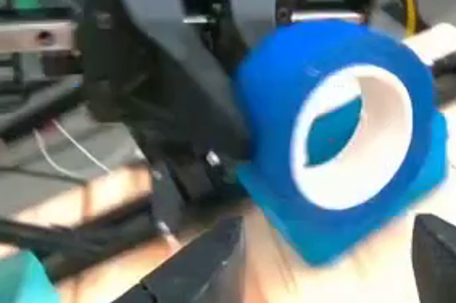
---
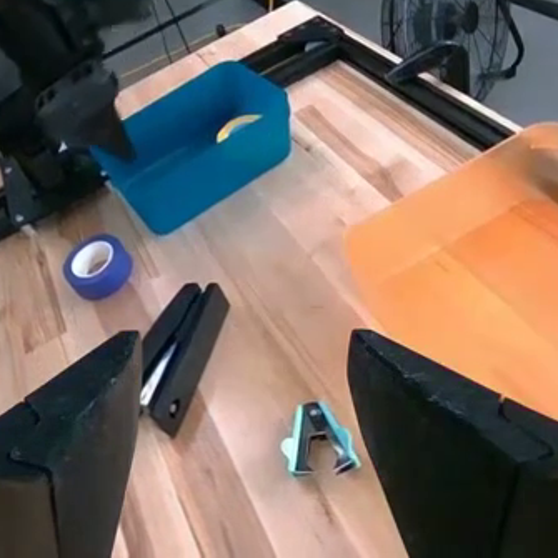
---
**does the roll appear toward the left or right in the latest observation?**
Left

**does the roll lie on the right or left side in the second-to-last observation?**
Right

